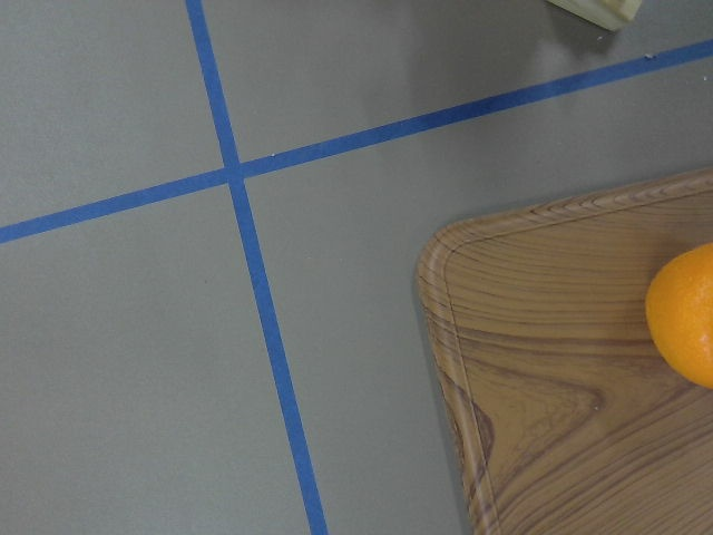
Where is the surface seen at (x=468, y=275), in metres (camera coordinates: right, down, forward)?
(0.065, 0.004, 0.300)

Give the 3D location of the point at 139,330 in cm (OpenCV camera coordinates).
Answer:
(-13.6, 3.8, 32.4)

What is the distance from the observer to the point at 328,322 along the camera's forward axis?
0.316 metres

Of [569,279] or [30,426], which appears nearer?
[569,279]

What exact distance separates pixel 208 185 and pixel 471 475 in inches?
9.27

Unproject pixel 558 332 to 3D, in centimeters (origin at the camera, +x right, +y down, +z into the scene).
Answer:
(11.5, 3.6, 29.5)

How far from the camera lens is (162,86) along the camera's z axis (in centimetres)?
33.2

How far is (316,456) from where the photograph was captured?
0.311 m

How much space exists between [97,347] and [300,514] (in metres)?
0.163

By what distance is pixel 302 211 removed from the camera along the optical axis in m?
0.322

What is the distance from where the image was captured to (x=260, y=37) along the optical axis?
33.0 centimetres

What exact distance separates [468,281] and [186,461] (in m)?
0.203

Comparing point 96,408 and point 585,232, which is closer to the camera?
point 585,232

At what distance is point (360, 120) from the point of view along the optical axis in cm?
32.4

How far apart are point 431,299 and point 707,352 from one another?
137mm

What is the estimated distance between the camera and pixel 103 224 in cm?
32.9

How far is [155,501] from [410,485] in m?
0.156

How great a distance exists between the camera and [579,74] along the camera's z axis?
317mm

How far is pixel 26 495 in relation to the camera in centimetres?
32.1

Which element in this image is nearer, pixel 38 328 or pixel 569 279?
pixel 569 279

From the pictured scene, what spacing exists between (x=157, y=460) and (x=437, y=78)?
0.960 ft
